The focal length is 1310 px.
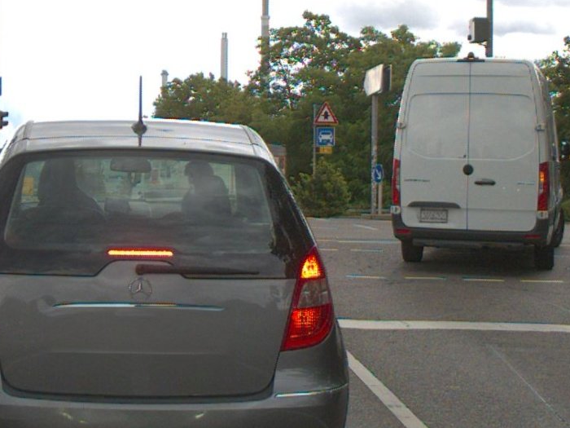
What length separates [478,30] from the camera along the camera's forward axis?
97.6 ft

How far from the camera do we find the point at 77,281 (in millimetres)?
5030

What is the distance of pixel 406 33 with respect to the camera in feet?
203

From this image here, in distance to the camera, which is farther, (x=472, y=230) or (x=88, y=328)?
(x=472, y=230)

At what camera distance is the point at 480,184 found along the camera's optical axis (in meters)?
16.4

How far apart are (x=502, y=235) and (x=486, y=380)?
25.1 ft

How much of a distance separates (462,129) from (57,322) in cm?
1185

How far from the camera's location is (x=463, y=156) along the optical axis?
16.4 meters

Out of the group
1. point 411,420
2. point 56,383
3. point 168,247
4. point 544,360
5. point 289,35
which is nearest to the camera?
point 56,383

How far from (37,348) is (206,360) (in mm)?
651

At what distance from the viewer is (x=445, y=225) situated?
16467 mm

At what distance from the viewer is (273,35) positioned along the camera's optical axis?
76994mm

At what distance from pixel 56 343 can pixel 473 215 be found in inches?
466

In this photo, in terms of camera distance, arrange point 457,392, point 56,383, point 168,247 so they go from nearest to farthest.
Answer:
1. point 56,383
2. point 168,247
3. point 457,392

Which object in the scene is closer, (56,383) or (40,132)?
(56,383)

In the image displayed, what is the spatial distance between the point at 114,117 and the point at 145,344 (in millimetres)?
1397

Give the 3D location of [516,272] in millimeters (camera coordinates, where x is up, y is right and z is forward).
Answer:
(-681, 2872, 16860)

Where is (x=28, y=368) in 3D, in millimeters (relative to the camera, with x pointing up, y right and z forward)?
(-569, -986, 5031)

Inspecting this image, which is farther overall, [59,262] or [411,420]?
[411,420]

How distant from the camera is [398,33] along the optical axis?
203 ft

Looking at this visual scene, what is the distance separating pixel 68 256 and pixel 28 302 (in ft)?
0.74

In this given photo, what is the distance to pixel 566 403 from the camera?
26.3 feet

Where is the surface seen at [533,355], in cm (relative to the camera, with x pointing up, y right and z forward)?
(-97, 179, 986)
